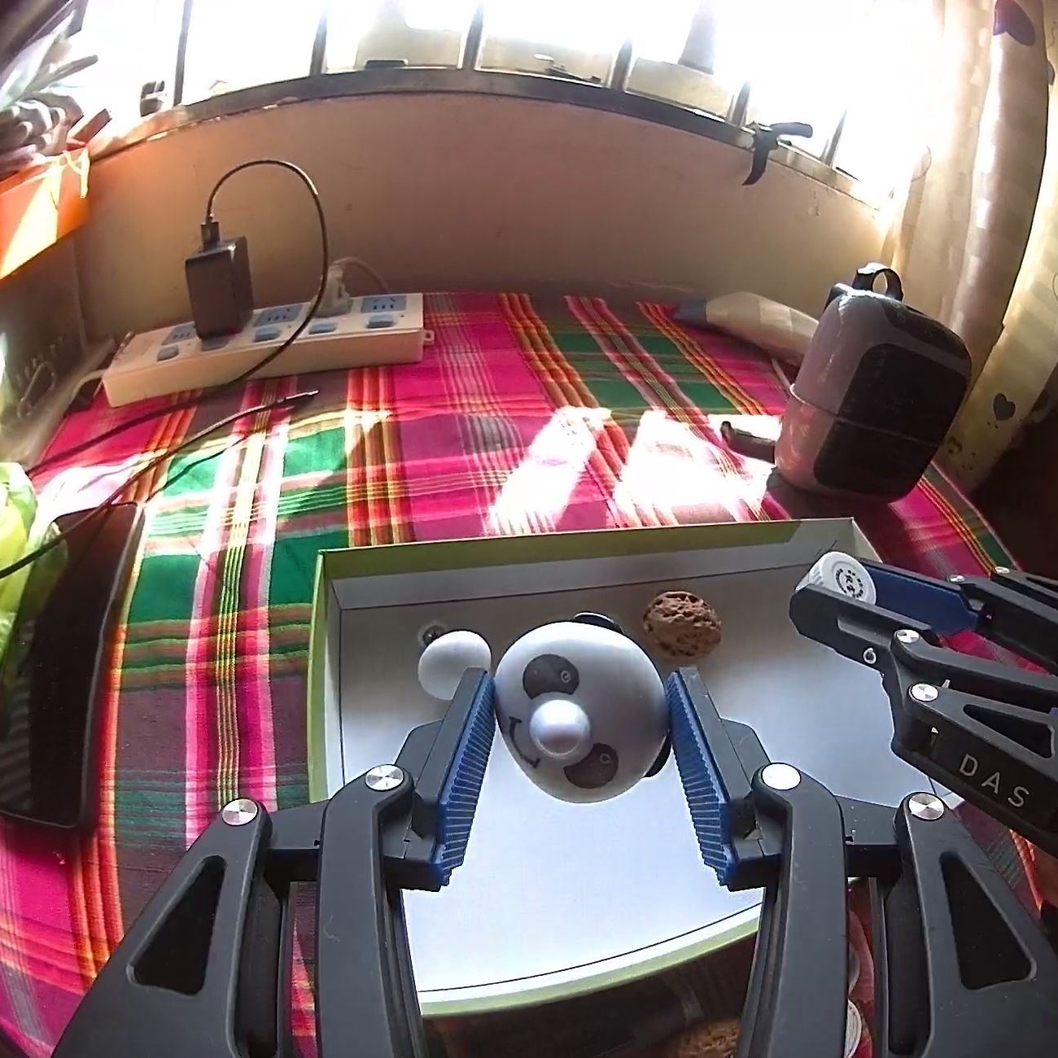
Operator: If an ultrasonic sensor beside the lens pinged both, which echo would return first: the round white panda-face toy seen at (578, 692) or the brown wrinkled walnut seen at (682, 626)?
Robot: the round white panda-face toy
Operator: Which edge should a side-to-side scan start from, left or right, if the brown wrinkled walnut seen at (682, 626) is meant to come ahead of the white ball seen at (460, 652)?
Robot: right
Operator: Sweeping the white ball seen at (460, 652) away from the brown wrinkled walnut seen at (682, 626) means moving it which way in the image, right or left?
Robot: left
